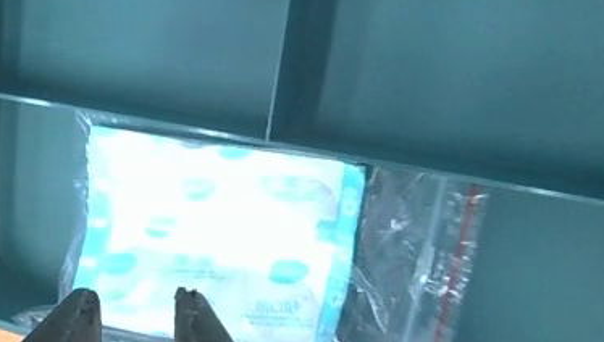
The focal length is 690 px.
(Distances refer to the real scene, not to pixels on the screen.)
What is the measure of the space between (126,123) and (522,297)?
0.420 ft

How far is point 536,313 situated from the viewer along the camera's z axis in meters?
0.209

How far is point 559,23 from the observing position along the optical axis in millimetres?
195

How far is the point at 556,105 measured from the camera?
0.653 ft

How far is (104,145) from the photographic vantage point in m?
0.221

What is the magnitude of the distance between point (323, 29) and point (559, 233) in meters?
0.085

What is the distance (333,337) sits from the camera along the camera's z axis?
207 mm

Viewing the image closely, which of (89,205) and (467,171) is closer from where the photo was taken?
(467,171)

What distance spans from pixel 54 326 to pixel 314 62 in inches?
4.74

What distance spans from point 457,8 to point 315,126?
4.8 centimetres

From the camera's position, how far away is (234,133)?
0.207 m

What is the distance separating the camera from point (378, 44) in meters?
0.204

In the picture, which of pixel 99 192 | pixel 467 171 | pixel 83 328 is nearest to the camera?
pixel 83 328

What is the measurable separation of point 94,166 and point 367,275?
0.307 ft

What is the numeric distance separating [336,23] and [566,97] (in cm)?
6.3

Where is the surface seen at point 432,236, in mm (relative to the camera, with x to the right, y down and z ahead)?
(35, 19, 206)

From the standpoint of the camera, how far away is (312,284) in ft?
0.693

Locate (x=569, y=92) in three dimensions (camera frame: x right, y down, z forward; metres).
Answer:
(0.067, -0.019, 0.198)

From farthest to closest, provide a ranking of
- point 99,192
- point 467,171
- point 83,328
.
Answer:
1. point 99,192
2. point 467,171
3. point 83,328

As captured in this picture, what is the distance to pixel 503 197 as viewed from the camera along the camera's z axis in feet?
0.673

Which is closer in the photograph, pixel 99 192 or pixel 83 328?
pixel 83 328

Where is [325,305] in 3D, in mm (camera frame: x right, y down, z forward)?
(6, 40, 210)
